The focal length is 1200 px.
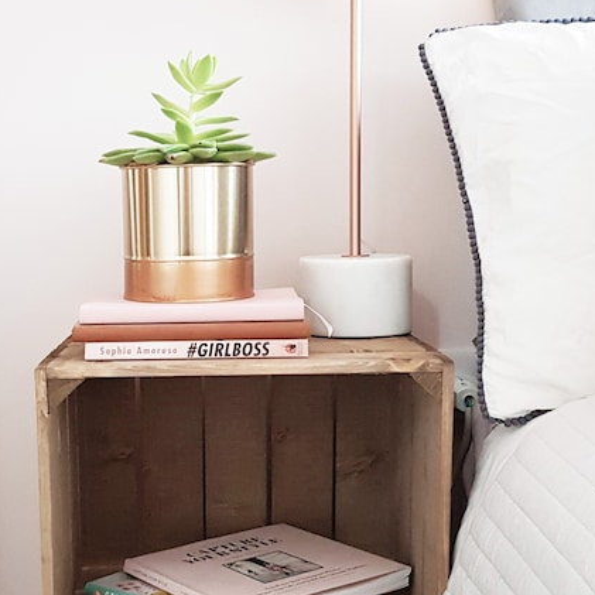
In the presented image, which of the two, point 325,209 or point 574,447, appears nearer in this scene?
point 574,447

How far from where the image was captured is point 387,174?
5.31 feet

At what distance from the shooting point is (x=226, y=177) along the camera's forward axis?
1.29 metres

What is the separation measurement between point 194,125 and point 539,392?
1.53ft

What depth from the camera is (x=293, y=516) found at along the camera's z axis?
157cm

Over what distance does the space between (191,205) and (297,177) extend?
34 centimetres

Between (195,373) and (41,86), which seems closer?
(195,373)

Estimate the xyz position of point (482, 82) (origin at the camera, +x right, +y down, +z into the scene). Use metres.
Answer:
(0.20, -0.23, 1.33)

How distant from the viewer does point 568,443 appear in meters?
1.09

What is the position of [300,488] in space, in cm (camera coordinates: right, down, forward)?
(0, 25, 157)

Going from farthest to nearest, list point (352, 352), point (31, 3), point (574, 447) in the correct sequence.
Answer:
point (31, 3) → point (352, 352) → point (574, 447)

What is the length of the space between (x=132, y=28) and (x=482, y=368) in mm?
632

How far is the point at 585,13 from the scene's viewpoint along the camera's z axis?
1.50m

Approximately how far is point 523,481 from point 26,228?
755 millimetres

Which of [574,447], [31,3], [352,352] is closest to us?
[574,447]

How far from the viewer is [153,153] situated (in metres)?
1.28

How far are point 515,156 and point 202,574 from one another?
1.91 feet

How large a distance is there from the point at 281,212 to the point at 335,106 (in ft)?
0.51

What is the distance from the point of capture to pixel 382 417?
5.11ft

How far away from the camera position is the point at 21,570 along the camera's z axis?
1.58 metres

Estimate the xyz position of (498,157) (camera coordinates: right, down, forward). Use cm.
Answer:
(21, -15, 130)

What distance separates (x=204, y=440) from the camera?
1.55 metres
